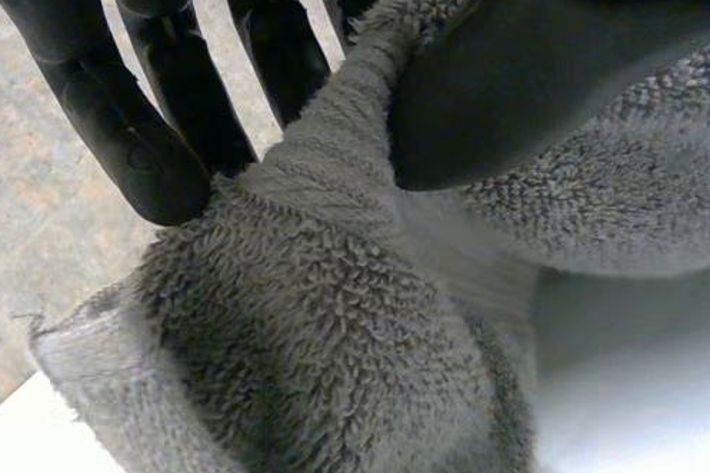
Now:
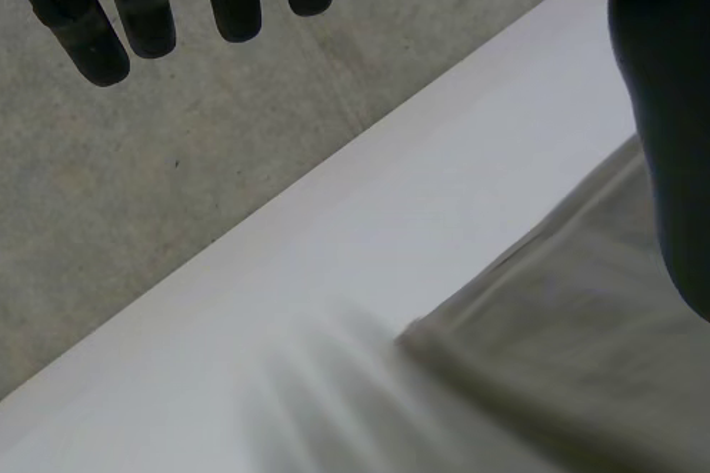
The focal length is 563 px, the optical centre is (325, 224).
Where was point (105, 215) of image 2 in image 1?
[72, 227]
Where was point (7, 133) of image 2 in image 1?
out of view
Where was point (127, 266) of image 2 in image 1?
[99, 275]
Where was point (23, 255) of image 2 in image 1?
out of view
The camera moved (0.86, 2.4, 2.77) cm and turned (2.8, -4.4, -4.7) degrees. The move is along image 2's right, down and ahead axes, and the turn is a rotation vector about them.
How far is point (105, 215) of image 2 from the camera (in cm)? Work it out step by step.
In image 1: (72, 227)
Lens distortion: small
Without the rotation = (72, 227) rotated by (-2.8, 4.4, 4.7) degrees = (122, 236)
Shift in y = 236 - 215 = 21 px
Pixels from centre = 236 - 224 = 12 px
Depth = (focal length * move down - pixels from centre * move ahead) / shift = (563 * 2.4 - 12 * 2.77) / 21 = (1351.2 - 33.24) / 21 = 1317.96 / 21 = 62.8 cm
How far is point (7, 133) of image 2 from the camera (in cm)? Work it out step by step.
In image 1: out of view, so can't triangulate
Estimated depth ≈ 58.6 cm
